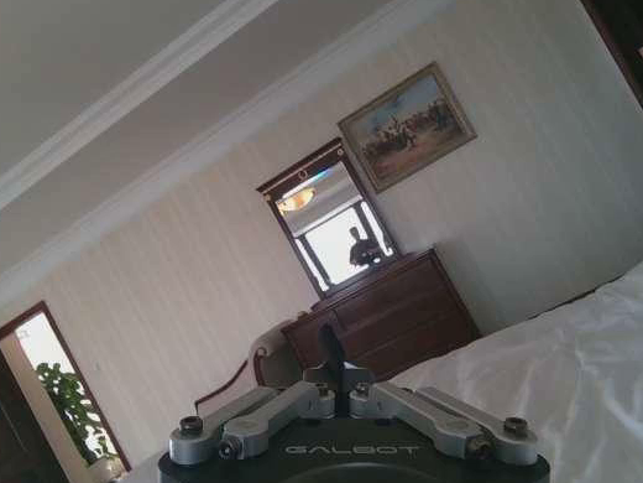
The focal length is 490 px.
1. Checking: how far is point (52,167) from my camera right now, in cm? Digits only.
313.1
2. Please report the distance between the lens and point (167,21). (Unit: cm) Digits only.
263.4
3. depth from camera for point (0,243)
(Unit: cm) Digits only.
377.8
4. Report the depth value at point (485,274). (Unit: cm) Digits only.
346.7
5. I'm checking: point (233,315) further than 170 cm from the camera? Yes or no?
Yes
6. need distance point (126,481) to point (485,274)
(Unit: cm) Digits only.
298.8
